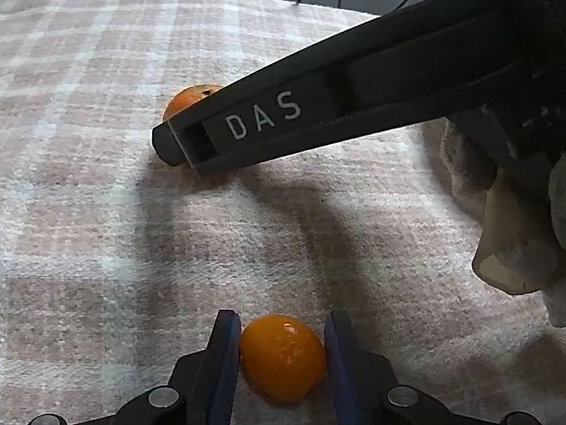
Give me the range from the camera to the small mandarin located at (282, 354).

11.2 centimetres

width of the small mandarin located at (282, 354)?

2.8 centimetres

